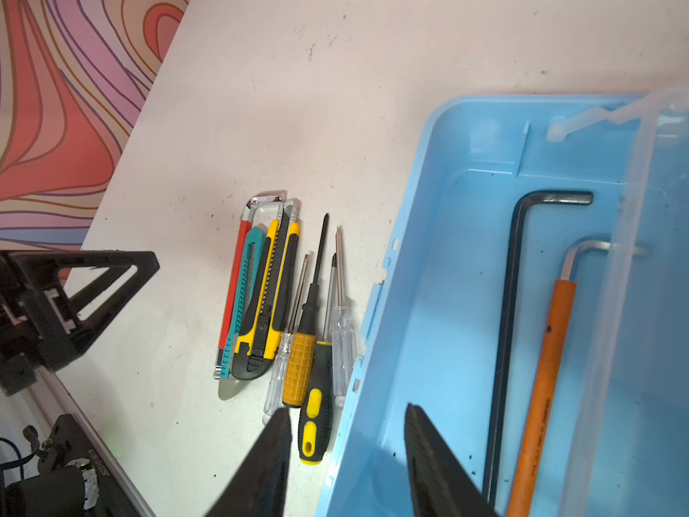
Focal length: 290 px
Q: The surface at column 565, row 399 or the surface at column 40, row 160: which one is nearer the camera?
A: the surface at column 565, row 399
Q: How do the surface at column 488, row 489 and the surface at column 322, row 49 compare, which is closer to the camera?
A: the surface at column 488, row 489
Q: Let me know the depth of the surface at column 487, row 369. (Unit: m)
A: around 0.200 m
